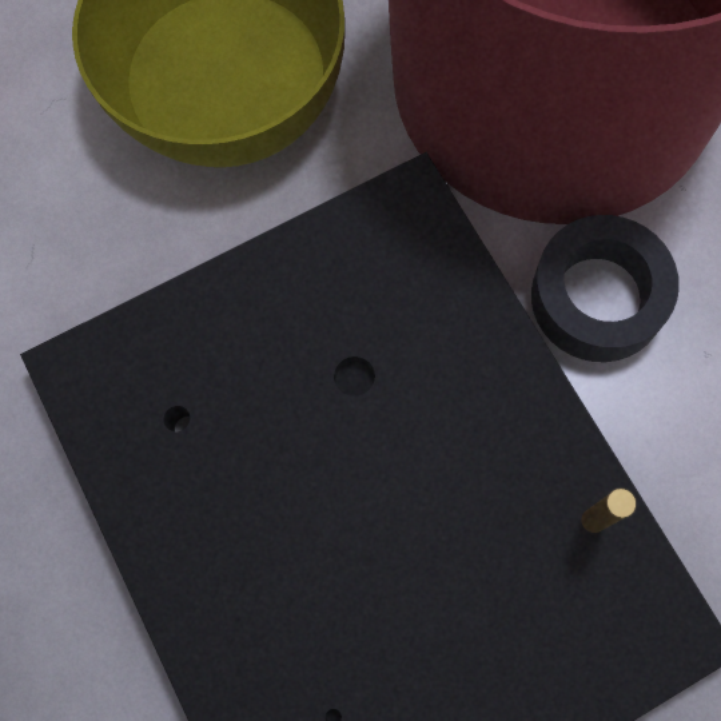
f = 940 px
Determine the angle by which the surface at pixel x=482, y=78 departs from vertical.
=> 0 degrees.
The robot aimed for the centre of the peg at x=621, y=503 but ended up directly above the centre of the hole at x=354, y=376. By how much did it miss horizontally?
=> 4 inches.
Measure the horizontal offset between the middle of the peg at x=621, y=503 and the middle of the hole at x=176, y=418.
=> 6 inches.
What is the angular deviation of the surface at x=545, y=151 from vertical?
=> 0 degrees.
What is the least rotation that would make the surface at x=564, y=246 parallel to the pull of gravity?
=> 90 degrees.
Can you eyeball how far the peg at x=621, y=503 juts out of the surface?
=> 2 inches.
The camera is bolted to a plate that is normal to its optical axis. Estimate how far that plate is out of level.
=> 17 degrees.
